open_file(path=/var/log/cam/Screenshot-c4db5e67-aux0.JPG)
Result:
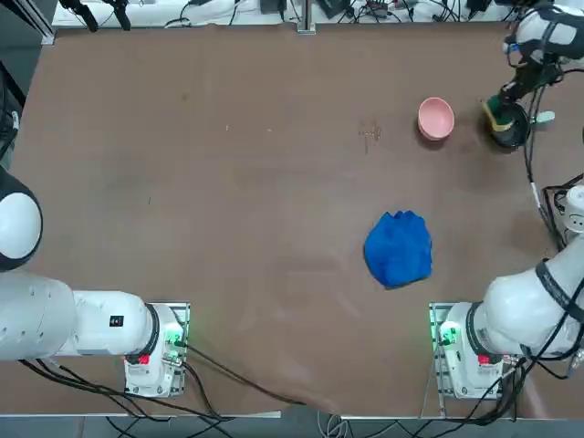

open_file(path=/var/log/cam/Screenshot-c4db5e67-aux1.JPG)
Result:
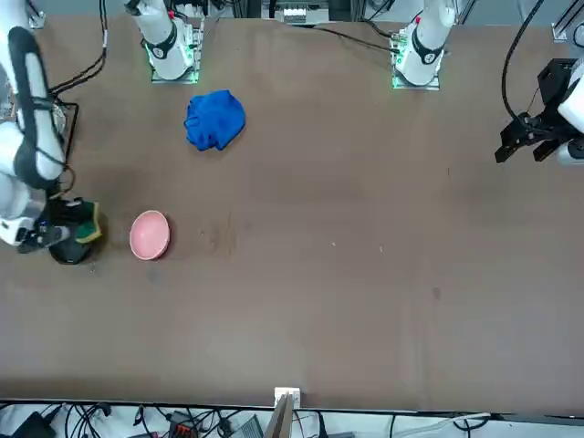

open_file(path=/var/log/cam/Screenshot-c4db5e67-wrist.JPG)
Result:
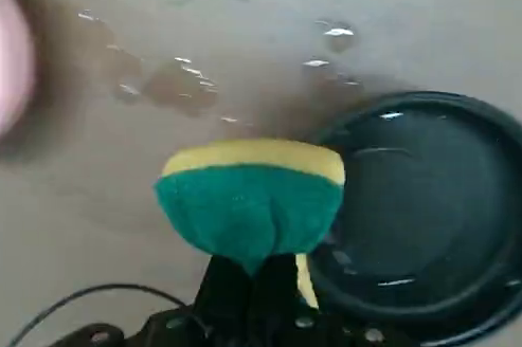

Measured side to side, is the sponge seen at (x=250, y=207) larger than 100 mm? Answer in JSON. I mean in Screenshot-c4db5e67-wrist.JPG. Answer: {"value": false}
